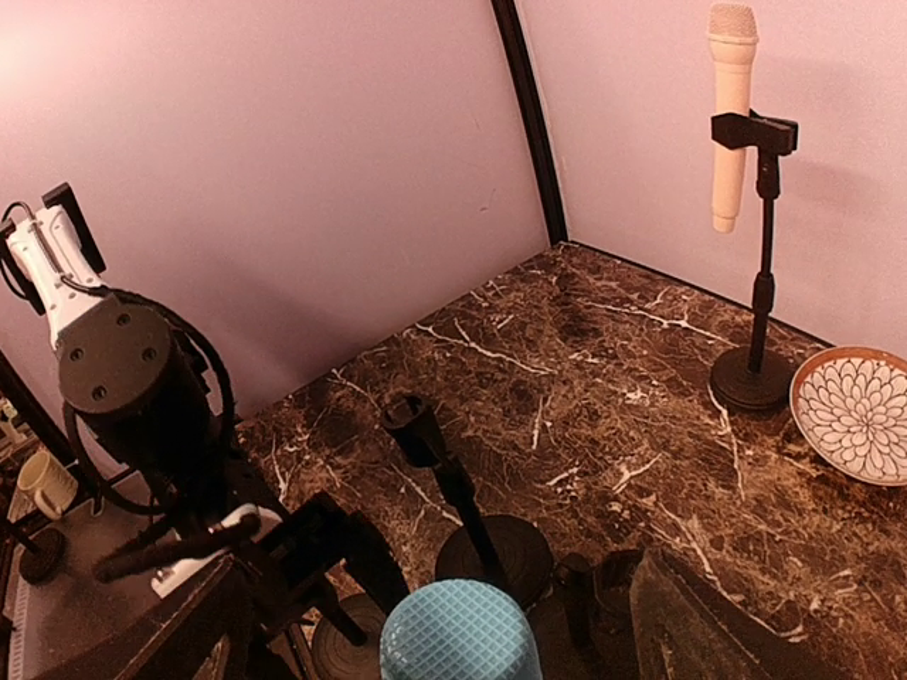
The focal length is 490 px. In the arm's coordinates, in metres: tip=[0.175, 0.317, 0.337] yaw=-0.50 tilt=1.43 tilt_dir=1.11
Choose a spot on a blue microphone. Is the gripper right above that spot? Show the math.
Blue microphone: at (458, 629)
Going straight down, the gripper lands at: (461, 619)
Error right in the image ≈ -0.001 m
Error up in the image ≈ -0.003 m
Image right, in the arm's axes = (cos(yaw), sin(yaw)) = (cos(-0.50), sin(-0.50)) = (0.878, -0.479)
Image up, in the arm's axes = (-sin(yaw), cos(yaw)) = (0.479, 0.878)
Move = error right · image right + error up · image up = -0.001 · (0.878, -0.479) + (-0.003) · (0.479, 0.878) = (-0.002, -0.002) m
Target = tip + move = (0.175, 0.317) + (-0.002, -0.002) = (0.173, 0.315) m
Distance to move = √((-0.002)² + (-0.002)²) = 0.003 m
Lined up (within 0.02 m)? 0.003 < 0.02, so yes
